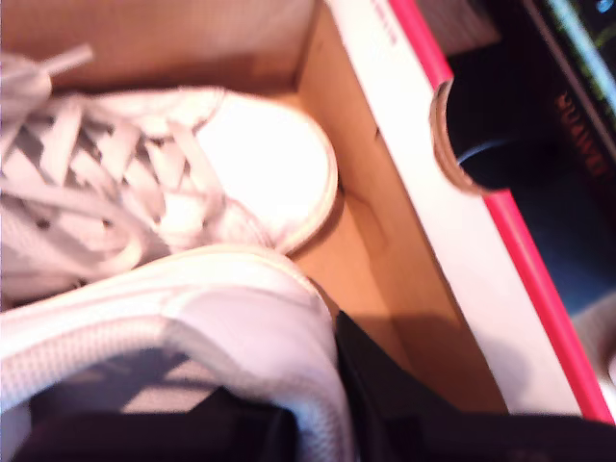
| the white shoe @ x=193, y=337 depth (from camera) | 3.1 inches |
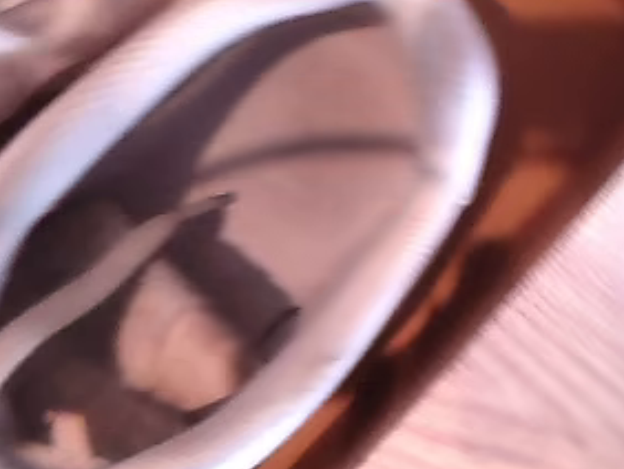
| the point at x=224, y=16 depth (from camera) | 8.4 inches |
